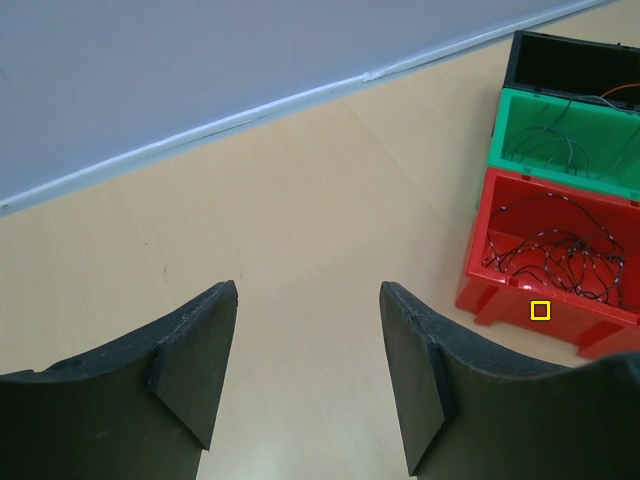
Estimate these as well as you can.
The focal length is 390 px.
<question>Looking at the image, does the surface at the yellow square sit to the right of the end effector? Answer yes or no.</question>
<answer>yes</answer>
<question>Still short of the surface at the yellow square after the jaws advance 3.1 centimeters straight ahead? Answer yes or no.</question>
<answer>yes</answer>
